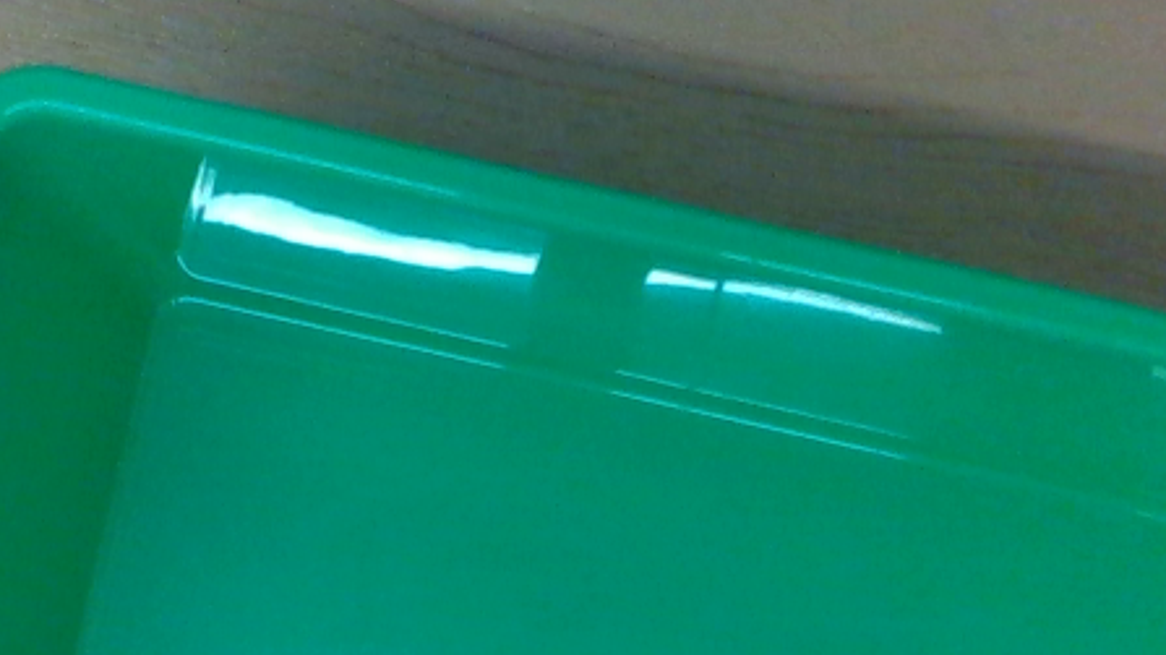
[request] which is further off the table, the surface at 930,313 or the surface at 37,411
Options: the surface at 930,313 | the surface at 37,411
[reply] the surface at 930,313
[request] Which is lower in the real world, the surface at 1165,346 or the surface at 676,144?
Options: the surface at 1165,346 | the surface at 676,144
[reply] the surface at 676,144
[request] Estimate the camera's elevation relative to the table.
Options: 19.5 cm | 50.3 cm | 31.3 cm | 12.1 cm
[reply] 50.3 cm
